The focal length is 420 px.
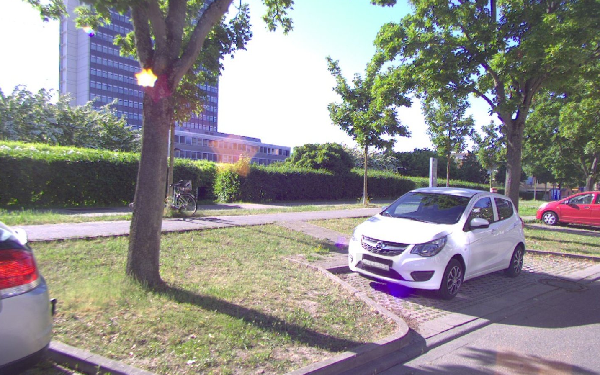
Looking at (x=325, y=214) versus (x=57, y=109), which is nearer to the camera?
(x=325, y=214)

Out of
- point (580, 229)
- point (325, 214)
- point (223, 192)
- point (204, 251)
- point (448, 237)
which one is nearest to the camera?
point (448, 237)

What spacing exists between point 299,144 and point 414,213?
66.0 feet

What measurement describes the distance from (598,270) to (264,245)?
21.2ft

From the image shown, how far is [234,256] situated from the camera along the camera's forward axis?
7.09 meters

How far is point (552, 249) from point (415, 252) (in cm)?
601

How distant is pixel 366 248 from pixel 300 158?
1889 cm

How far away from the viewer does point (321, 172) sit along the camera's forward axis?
22.3 metres

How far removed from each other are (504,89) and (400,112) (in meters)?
7.14

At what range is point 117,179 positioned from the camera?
45.0ft

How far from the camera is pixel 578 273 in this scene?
7750 mm

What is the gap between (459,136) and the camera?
2660 cm

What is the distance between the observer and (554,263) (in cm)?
860

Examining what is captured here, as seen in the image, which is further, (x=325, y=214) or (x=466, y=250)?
(x=325, y=214)

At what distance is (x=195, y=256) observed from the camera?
6.84 metres

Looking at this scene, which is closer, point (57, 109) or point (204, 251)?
point (204, 251)

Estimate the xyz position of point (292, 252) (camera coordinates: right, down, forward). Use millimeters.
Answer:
(-144, 1171, 7780)

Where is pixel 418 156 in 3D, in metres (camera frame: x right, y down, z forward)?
(20.93, -5.31, 74.46)

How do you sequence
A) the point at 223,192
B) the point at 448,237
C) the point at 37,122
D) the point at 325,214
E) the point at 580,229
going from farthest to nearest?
1. the point at 37,122
2. the point at 223,192
3. the point at 580,229
4. the point at 325,214
5. the point at 448,237

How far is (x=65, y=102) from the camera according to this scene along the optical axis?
27.5 meters

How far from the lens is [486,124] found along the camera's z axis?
112 ft

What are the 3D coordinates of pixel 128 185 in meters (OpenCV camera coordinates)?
(-5.89, -0.07, 14.08)

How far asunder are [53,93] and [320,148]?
2026cm
